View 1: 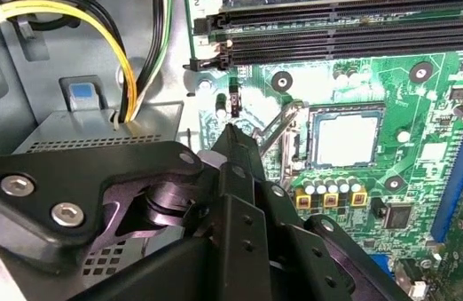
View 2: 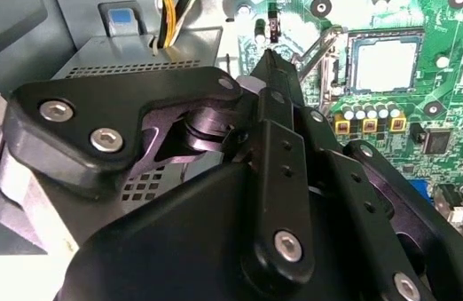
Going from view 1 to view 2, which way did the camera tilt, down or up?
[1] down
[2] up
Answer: [1] down
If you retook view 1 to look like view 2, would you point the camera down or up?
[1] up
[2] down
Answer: [2] down
